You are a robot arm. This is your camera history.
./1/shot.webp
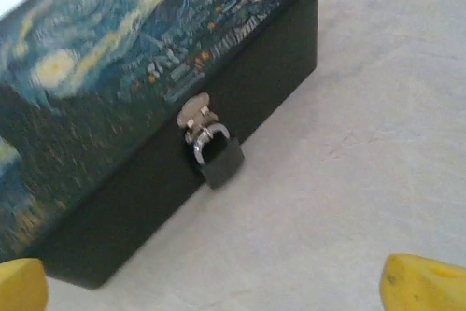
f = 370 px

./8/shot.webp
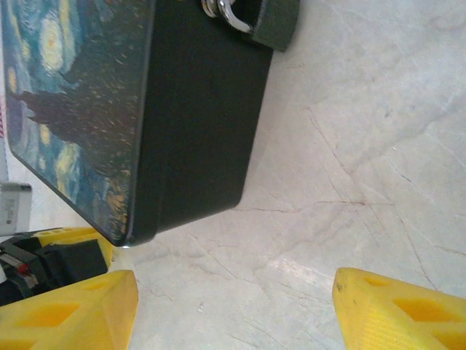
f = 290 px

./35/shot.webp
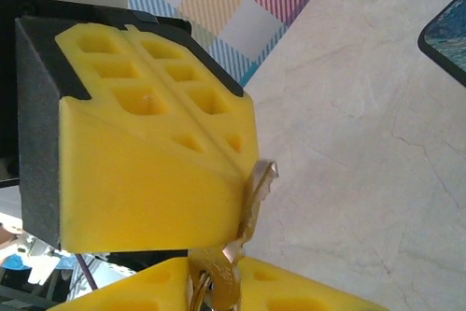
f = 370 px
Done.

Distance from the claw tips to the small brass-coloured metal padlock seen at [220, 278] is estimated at 1.3 cm.
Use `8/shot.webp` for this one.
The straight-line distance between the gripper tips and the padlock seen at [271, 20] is 11.8 cm.
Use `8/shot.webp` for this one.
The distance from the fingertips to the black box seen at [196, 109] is 7.9 cm.
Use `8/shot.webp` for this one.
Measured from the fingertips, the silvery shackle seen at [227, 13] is 10.7 cm away.
